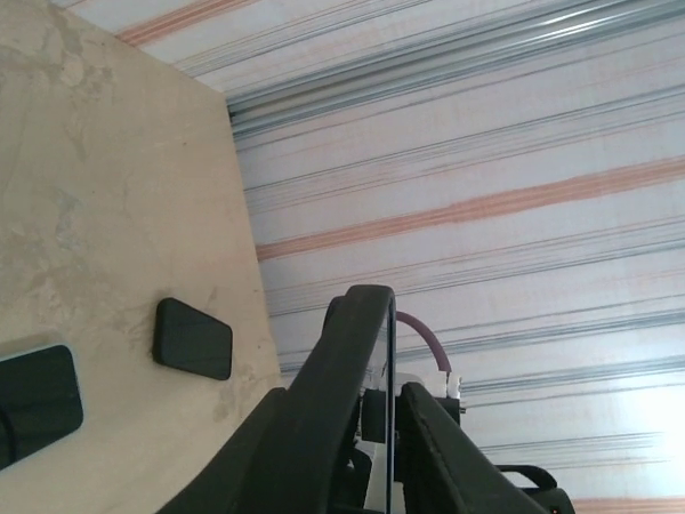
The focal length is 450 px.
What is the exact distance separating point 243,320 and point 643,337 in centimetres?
62.7

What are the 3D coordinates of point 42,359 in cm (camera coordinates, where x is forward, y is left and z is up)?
(33.3, 22.7, -7.8)

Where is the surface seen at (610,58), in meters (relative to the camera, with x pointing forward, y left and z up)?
(0.676, -0.411, 0.304)

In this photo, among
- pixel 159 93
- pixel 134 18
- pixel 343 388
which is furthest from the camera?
pixel 159 93

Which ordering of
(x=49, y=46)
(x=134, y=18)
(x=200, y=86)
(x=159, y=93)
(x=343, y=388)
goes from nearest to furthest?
(x=343, y=388) < (x=49, y=46) < (x=134, y=18) < (x=159, y=93) < (x=200, y=86)

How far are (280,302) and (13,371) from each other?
0.532m

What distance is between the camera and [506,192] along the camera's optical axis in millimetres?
728

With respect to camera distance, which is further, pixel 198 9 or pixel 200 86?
pixel 200 86

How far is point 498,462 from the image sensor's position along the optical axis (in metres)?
0.770

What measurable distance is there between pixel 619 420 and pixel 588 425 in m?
0.047

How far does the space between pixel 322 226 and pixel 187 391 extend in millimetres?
382

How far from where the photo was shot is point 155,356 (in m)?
0.466

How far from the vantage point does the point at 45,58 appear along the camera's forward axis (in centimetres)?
39.6

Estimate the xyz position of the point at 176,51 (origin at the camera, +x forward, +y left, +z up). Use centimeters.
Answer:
(56.6, 21.5, 26.5)

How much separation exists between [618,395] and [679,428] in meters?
0.100

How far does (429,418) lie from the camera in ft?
0.255

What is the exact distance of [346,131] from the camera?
2.539ft

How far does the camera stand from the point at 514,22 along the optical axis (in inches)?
26.22

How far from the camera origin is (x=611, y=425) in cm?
72.6

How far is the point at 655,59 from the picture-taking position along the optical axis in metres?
0.664

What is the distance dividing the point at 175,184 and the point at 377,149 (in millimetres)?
354

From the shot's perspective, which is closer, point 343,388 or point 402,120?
point 343,388

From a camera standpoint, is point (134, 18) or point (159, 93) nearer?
point (134, 18)
